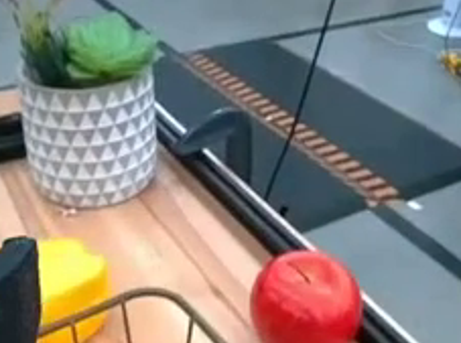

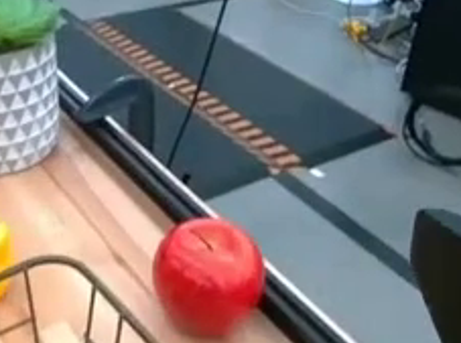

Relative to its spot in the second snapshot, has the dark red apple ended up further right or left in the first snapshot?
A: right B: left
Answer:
A
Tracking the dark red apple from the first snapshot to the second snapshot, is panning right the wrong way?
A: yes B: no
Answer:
A
